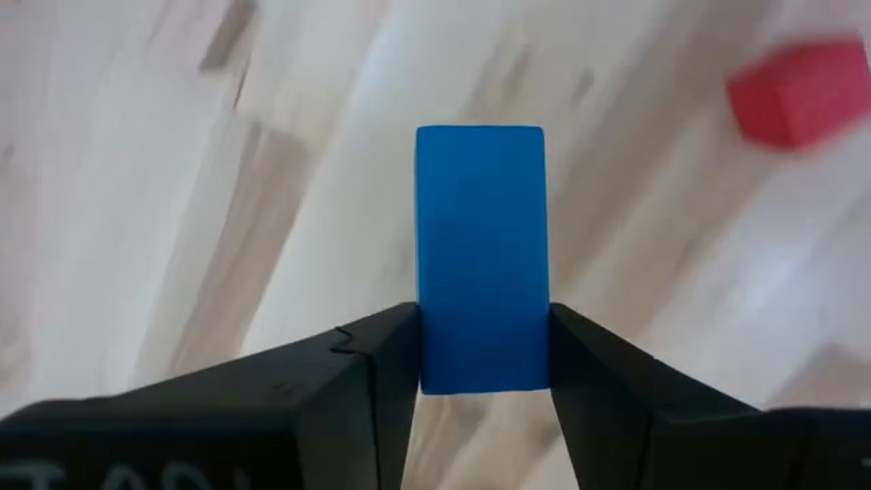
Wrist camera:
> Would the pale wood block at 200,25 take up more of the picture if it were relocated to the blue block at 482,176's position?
yes
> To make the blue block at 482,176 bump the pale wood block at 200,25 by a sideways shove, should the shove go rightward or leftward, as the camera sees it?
leftward
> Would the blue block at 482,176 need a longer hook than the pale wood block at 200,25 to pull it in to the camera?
no
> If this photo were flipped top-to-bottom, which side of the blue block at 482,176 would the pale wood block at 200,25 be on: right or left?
left
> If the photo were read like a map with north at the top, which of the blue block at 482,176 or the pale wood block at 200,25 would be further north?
the pale wood block
